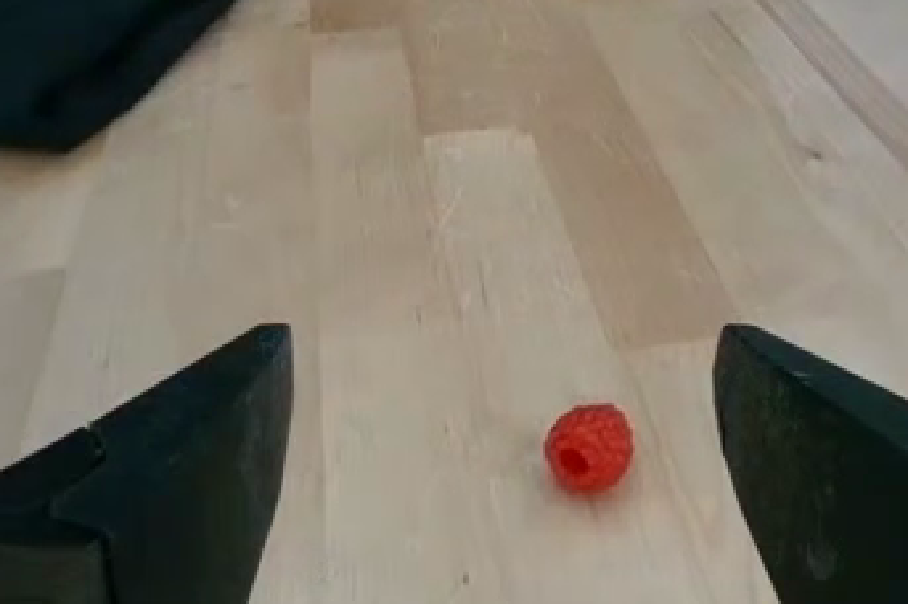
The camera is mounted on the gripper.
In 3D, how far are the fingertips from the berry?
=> Approx. 13.3 cm.
